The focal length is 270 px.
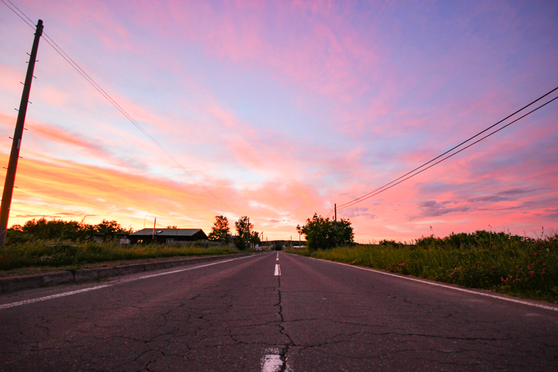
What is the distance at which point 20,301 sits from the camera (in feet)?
13.3

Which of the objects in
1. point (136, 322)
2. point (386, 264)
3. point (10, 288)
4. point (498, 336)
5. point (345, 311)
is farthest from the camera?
point (386, 264)

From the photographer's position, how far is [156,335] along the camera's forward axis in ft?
9.29

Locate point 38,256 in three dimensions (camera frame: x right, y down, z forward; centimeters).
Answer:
(-707, 207, 803)

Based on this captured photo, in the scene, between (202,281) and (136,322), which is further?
(202,281)

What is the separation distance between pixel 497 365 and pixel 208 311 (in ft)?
10.6

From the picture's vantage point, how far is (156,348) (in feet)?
8.14

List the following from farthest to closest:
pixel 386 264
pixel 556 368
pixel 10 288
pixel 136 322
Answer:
pixel 386 264, pixel 10 288, pixel 136 322, pixel 556 368

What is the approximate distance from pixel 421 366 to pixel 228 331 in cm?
187

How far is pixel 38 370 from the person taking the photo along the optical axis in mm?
1997

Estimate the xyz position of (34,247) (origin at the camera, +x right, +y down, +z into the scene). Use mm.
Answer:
(-7798, 1958, 8703)

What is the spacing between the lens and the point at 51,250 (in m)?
8.49

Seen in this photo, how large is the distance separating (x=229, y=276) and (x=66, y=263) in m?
4.70

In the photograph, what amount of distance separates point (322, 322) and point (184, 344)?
5.34 feet

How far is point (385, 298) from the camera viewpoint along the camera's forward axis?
4898mm

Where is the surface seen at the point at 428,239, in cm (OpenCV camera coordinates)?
(686, 246, 1252)

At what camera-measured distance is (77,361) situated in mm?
2162

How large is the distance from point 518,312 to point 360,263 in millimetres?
11912

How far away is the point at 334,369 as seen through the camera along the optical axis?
6.76 ft

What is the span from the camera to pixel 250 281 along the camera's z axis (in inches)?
286

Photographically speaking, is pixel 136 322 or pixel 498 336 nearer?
pixel 498 336

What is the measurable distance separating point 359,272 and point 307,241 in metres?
34.7

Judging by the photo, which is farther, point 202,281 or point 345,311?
point 202,281
